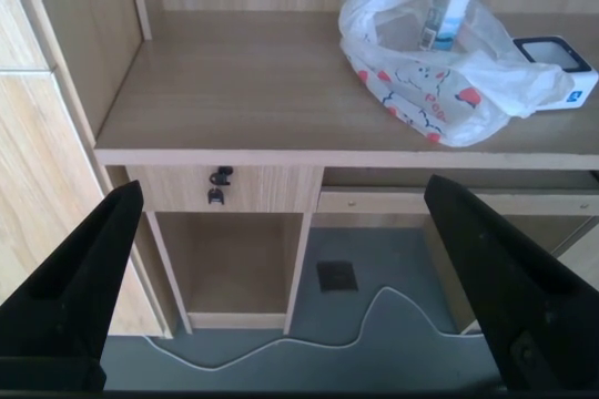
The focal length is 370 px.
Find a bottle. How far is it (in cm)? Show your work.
Position in the image: (444, 22)
Opposite edges: (427, 18), (458, 29)
Apparent span = √((458 - 427)² + (29 - 18)²) = 33 px
True span ≈ 4.9 cm
Depth = focal length · true span / apparent span = 370 · 4.9 / 33 = 54.9 cm
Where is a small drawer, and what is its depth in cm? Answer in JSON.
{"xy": [268, 188], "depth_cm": 57.9}
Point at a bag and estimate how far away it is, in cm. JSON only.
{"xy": [454, 92], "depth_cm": 47.6}
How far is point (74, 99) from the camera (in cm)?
46.1
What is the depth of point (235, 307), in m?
0.98
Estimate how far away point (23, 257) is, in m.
0.69
